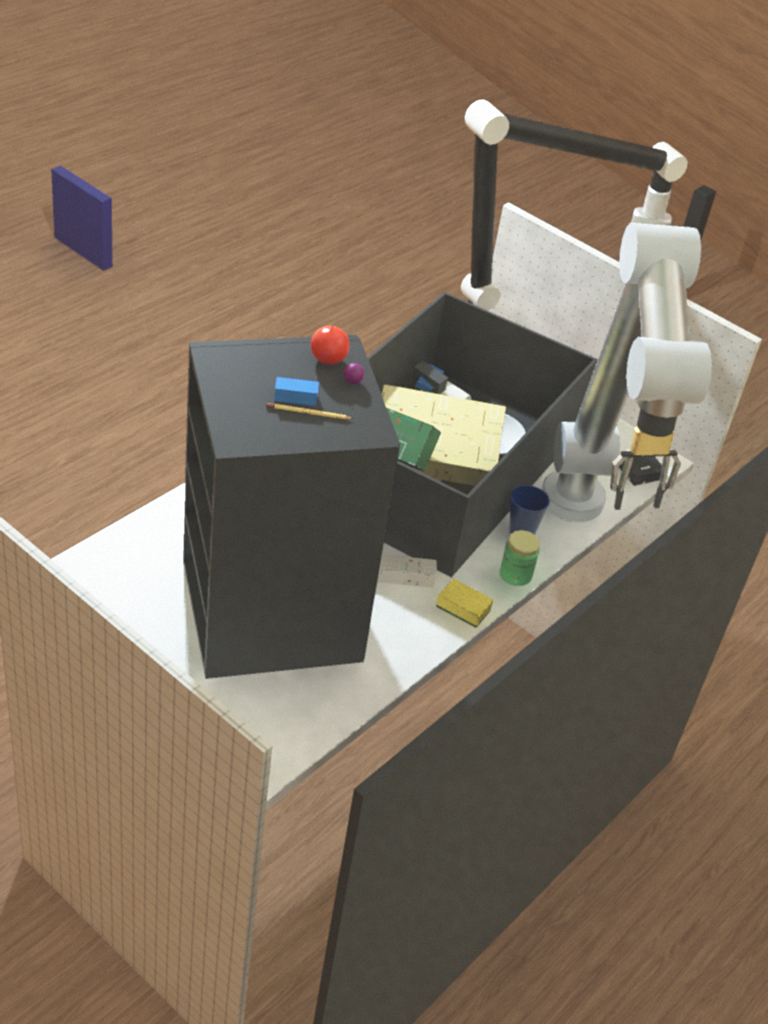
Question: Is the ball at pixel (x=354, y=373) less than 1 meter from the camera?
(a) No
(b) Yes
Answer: (a)

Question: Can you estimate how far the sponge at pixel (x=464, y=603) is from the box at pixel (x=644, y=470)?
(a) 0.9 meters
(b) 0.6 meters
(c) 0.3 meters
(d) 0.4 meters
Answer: (b)

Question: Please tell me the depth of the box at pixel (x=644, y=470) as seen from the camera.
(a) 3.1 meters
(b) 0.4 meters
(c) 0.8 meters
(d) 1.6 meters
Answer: (a)

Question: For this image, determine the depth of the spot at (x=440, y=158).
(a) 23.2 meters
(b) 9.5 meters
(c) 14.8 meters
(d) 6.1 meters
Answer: (d)

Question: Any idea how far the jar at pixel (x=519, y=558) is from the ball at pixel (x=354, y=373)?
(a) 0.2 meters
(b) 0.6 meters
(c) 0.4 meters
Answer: (b)

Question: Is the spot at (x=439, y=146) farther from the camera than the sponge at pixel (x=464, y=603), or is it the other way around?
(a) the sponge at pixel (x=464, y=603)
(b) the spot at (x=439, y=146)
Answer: (b)

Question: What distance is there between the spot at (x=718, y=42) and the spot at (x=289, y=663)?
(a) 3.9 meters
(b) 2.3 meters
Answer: (a)

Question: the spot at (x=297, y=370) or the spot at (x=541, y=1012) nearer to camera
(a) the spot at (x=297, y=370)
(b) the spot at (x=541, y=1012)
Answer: (a)

